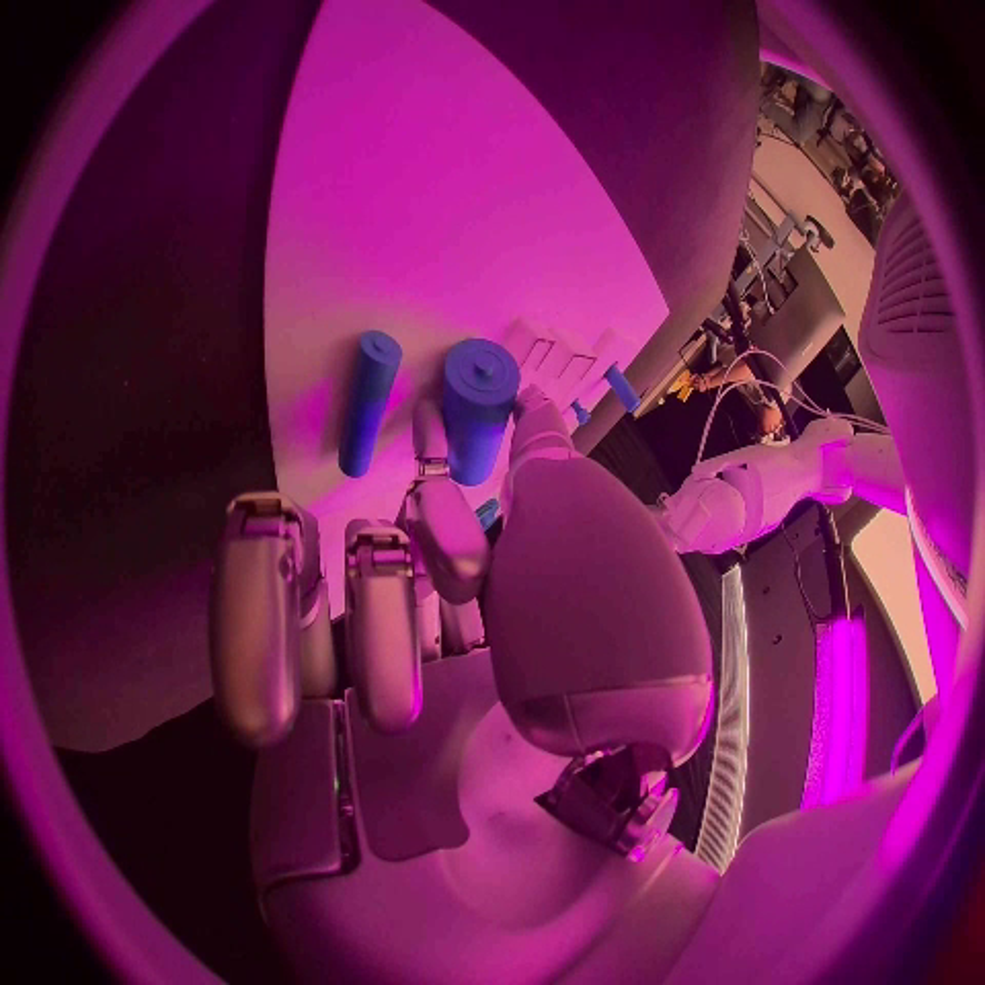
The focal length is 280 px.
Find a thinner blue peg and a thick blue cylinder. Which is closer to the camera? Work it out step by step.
Thinner blue peg: pixel (370, 399), depth ≈ 8.4 cm
Thick blue cylinder: pixel (477, 407), depth ≈ 10.8 cm
Comparison: 8.4 < 10.8
Closer to the camera: thinner blue peg
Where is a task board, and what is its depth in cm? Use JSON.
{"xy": [411, 206], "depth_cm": 5.9}
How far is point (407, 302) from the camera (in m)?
0.08
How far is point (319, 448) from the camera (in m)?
0.10
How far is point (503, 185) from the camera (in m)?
0.07
